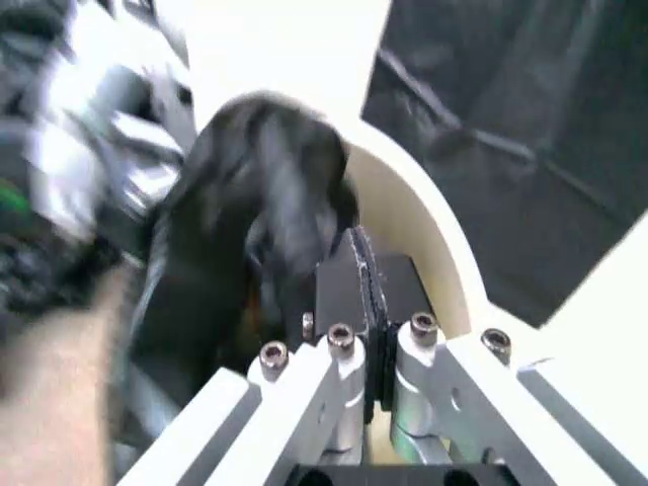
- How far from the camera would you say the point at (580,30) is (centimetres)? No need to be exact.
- 25 cm.
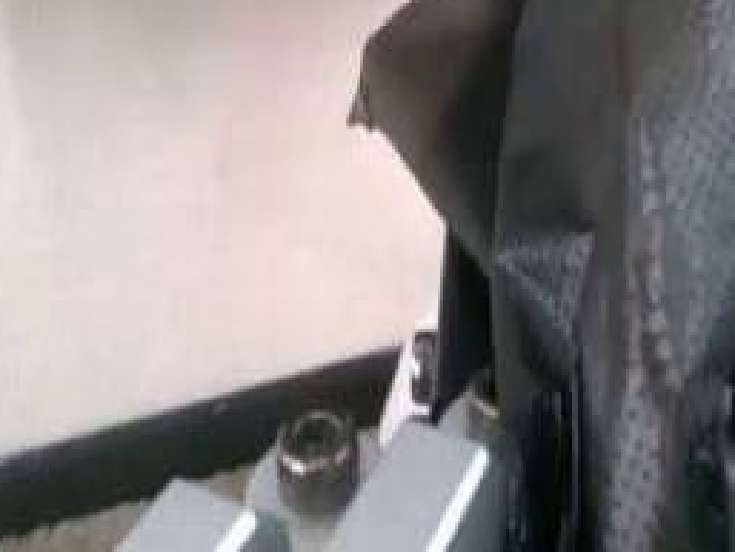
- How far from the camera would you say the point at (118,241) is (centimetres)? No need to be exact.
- 52 cm.
